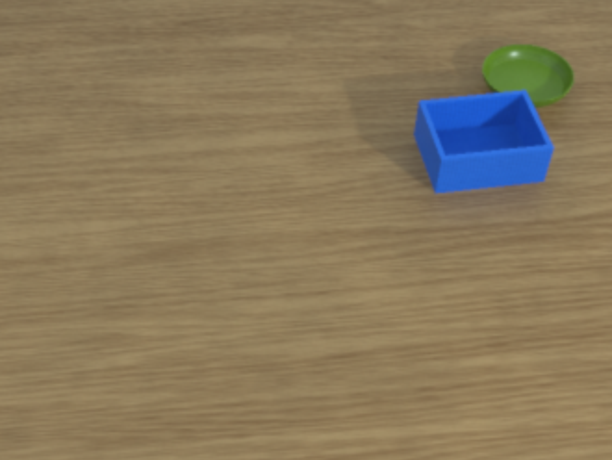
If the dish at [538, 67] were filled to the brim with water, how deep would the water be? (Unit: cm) 1.1 cm.
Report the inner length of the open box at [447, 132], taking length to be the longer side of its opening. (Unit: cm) 8.0 cm.
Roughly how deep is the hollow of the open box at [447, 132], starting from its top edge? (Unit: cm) 3.1 cm.
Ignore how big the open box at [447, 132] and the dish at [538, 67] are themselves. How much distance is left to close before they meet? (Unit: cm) 1.2 cm.
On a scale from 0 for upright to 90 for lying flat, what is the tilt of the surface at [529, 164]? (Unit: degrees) 0 degrees.
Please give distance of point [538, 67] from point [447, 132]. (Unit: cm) 12.2 cm.
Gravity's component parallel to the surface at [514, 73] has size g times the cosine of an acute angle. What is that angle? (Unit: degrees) 90 degrees.
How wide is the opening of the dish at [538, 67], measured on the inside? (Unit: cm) 7.4 cm.
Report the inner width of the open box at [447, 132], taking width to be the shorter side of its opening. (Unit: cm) 6.1 cm.
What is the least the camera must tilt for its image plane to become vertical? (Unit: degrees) 47 degrees.
